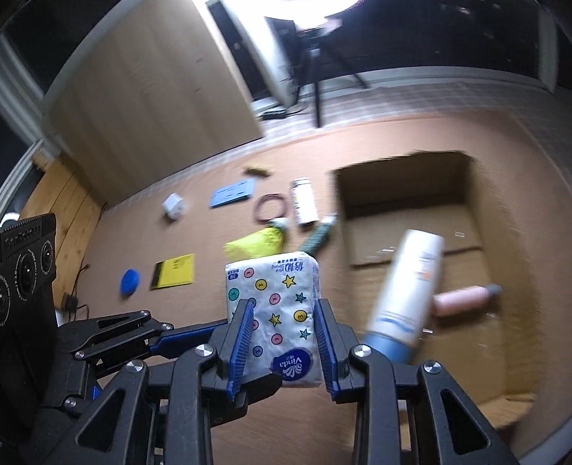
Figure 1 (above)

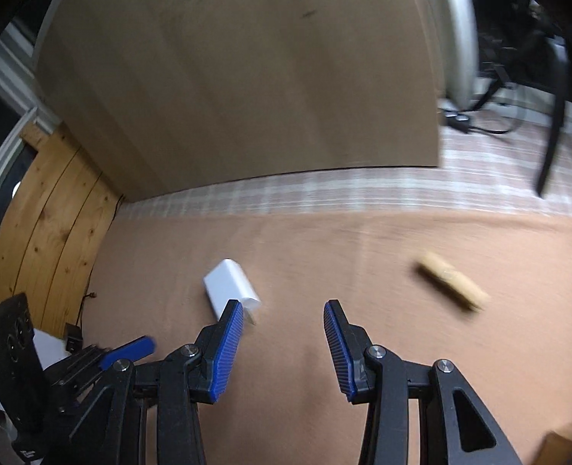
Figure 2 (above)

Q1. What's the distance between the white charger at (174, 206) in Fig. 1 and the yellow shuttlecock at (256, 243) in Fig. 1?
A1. 9.1 in

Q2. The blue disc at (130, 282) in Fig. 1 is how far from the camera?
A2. 13.7 in

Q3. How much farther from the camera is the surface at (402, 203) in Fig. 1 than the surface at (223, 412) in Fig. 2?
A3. 4.5 in

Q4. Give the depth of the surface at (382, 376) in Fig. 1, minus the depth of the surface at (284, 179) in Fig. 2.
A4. -6.8 in

